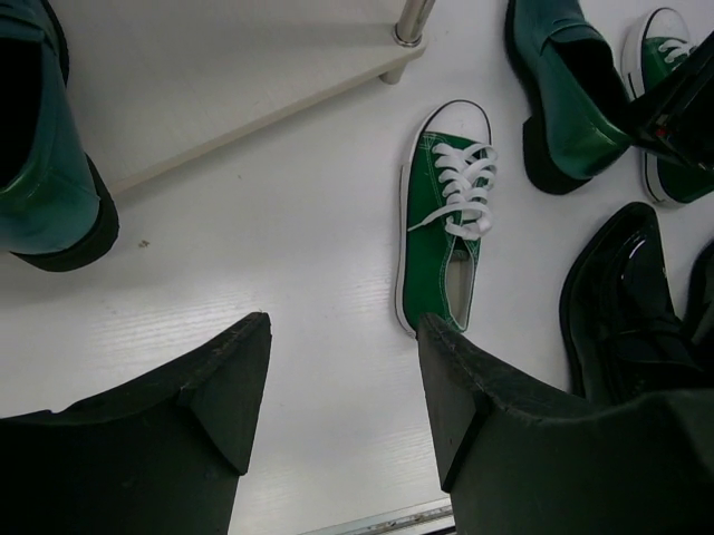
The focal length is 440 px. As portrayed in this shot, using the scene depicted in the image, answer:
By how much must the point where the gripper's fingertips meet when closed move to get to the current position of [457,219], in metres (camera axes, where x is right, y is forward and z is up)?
(0.093, 0.238, 0.065)

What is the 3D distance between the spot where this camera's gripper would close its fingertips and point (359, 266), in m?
0.294

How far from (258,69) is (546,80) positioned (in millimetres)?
302

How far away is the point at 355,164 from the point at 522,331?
0.252m

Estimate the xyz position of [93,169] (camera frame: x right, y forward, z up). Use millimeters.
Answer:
(-199, 322, 77)

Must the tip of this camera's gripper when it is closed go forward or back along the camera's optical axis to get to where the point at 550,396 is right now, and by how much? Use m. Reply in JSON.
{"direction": "back", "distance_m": 0.072}

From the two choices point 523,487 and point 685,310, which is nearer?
point 523,487

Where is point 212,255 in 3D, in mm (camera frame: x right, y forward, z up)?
(-141, 416, 17)

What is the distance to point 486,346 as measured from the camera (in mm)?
453

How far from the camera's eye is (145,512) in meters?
0.069

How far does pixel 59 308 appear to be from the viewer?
1.252 ft

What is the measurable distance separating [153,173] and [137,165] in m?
0.014

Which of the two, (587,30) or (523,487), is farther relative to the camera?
(587,30)

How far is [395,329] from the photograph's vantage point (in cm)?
43.8

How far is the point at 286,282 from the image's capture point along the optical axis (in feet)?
1.395

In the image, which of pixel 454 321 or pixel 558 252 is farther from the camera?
pixel 558 252

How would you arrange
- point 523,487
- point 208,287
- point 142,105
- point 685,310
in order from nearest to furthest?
point 523,487, point 142,105, point 208,287, point 685,310

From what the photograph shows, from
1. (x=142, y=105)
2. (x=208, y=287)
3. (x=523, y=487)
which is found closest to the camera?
(x=523, y=487)

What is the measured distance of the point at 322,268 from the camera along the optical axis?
1.428 feet

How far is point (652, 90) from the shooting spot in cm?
40.0

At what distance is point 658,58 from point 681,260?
9.76 inches

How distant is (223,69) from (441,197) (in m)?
0.230

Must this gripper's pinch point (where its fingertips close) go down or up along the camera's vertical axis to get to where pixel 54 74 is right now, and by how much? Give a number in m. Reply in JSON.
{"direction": "up", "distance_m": 0.146}

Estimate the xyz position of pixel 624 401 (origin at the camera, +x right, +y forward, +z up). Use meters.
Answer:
(0.241, 0.394, -0.117)

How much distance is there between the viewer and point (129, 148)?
1.168 ft

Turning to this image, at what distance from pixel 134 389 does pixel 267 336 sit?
0.065 meters

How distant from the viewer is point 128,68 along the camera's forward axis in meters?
0.368
